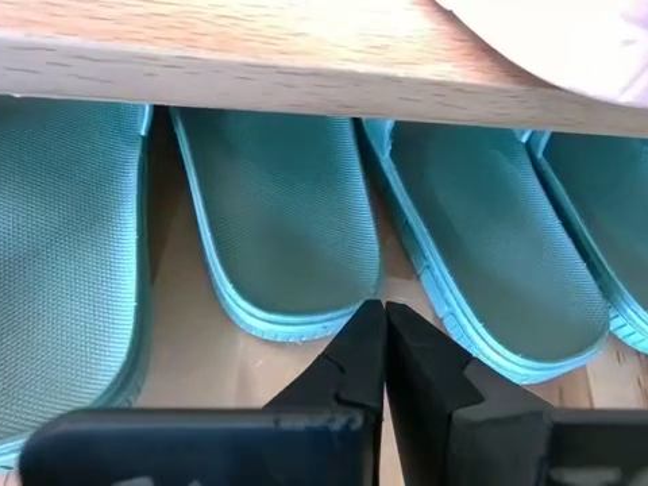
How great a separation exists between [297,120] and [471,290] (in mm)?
121

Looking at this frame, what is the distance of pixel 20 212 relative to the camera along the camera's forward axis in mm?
177

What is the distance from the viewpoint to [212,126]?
214 millimetres

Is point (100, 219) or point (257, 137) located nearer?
point (100, 219)

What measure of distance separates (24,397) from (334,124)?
172 millimetres

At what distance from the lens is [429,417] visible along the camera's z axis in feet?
0.222

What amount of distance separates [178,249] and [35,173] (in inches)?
2.52

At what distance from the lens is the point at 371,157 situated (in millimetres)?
235

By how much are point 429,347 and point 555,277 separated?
0.165 m

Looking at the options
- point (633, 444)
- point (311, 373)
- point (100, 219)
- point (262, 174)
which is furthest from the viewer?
point (262, 174)

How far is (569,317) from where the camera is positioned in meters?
0.198

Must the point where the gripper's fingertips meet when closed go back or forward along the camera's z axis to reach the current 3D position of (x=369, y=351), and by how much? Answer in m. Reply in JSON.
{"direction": "back", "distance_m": 0.034}

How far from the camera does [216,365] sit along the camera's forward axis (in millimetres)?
189

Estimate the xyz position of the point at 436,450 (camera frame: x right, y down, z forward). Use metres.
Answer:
(0.017, 0.032, 0.065)

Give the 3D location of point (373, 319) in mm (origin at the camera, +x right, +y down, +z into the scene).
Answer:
(10, 16, 91)

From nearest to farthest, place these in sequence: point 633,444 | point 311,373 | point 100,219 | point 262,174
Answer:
point 633,444 < point 311,373 < point 100,219 < point 262,174

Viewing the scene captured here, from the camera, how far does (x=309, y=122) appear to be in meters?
0.227

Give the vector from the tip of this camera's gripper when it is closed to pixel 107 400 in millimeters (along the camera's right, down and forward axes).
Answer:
(-88, 32, 38)

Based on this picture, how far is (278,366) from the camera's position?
19.3 centimetres

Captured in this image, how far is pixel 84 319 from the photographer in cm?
15.9

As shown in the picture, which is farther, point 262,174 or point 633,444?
point 262,174

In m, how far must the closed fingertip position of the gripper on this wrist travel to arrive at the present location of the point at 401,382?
0.026

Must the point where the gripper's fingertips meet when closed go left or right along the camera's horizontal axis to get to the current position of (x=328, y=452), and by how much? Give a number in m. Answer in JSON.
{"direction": "left", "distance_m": 0.017}

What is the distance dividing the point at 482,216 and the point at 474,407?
0.181 meters

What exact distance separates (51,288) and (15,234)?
0.093 feet

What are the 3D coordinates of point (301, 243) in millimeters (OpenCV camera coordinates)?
(-10, 0, 197)

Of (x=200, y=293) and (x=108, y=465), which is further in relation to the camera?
(x=200, y=293)
